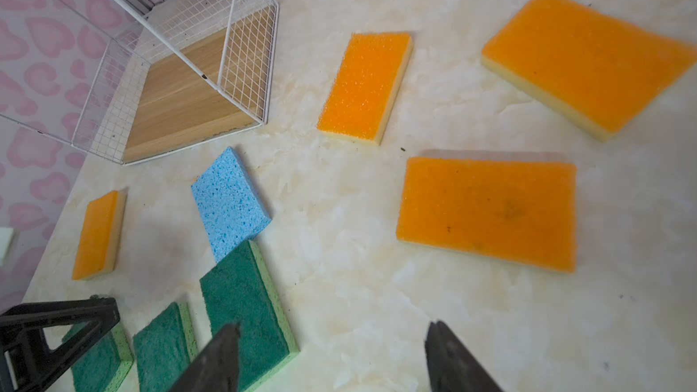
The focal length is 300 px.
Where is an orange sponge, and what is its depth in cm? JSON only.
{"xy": [488, 207], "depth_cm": 21.8}
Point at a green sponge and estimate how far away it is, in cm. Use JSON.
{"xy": [240, 294], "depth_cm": 29.4}
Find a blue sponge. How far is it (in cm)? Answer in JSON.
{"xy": [233, 213], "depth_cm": 34.3}
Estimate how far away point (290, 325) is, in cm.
28.0
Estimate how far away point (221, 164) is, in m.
0.38
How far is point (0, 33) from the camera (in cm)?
54.9
